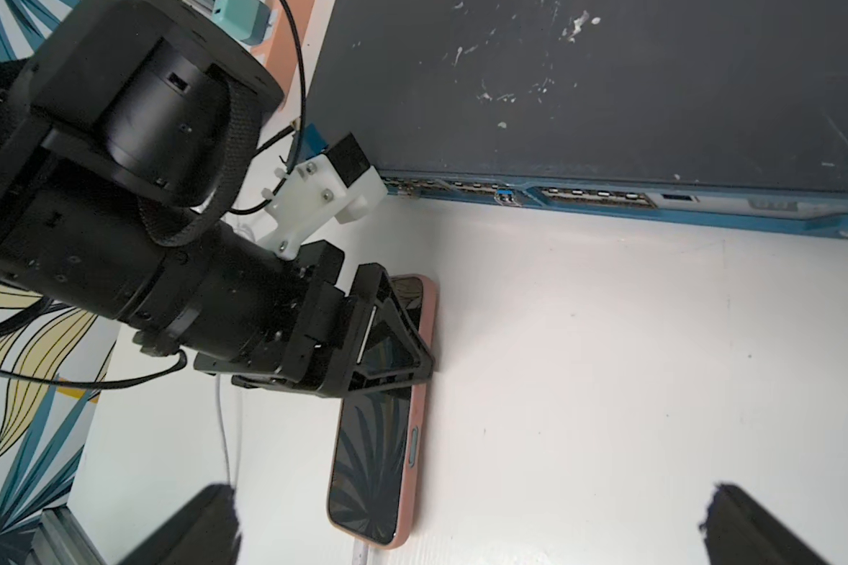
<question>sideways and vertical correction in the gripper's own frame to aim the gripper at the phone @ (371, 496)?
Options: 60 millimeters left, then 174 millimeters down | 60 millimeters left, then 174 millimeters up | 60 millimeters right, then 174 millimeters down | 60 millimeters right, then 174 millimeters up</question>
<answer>60 millimeters left, then 174 millimeters down</answer>
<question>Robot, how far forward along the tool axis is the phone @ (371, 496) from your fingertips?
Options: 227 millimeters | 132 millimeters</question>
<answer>132 millimeters</answer>
